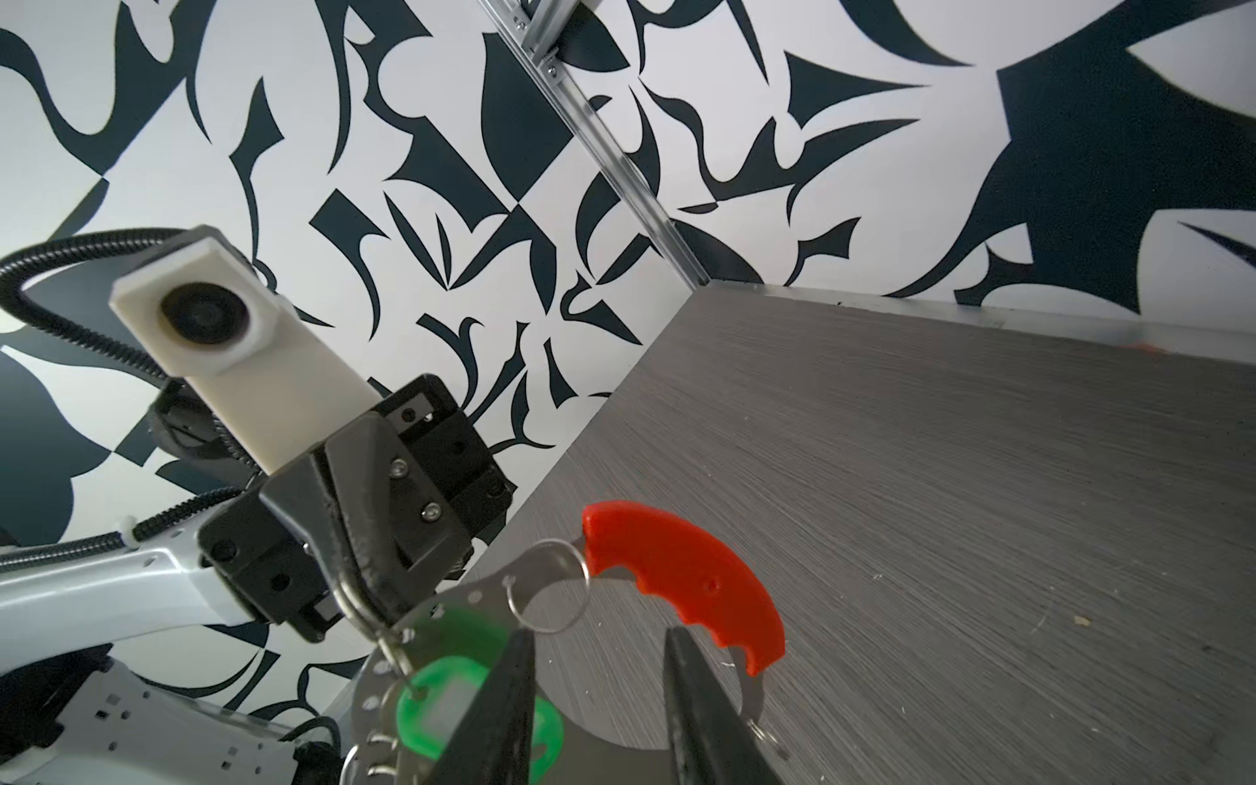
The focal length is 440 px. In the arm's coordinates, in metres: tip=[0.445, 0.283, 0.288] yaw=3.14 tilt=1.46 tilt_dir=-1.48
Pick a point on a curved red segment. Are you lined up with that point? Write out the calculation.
Curved red segment: pixel (680, 577)
Spot straight below the gripper: below the picture
Error right in the picture ≈ 0.010 m
Error up in the picture ≈ 0.021 m
Picture right, in the arm's axes = (cos(yaw), sin(yaw)) = (cos(3.14), sin(3.14)) = (-1.000, 0.002)
Picture up, in the arm's axes = (-sin(yaw), cos(yaw)) = (-0.002, -1.000)
Move = error right * picture right + error up * picture up = 0.010 * (-1.000, 0.002) + 0.021 * (-0.002, -1.000) = (-0.010, -0.021) m
Goal = tip + move = (0.445, 0.283) + (-0.010, -0.021) = (0.435, 0.262) m
Length of the move = sqrt((-0.010)^2 + (-0.021)^2) = 0.023 m
Lined up (within 0.02 m)? 0.023 >= 0.02, so no
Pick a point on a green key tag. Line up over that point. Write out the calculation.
Green key tag: pixel (435, 721)
Spot straight below the gripper: below the picture
Error right in the picture ≈ -0.043 m
Error up in the picture ≈ -0.006 m, ignoring height (the point only appears above the landing spot because of the viewpoint)
Picture right, in the arm's axes = (cos(yaw), sin(yaw)) = (cos(3.14), sin(3.14)) = (-1.000, 0.002)
Picture up, in the arm's axes = (-sin(yaw), cos(yaw)) = (-0.002, -1.000)
Move = error right * picture right + error up * picture up = -0.043 * (-1.000, 0.002) + (-0.006) * (-0.002, -1.000) = (0.043, 0.006) m
Goal = tip + move = (0.445, 0.283) + (0.043, 0.006) = (0.488, 0.289) m
Length of the move = sqrt(0.043^2 + 0.006^2) = 0.043 m
Lined up before moving (within 0.02 m)? 0.043 >= 0.02, so no
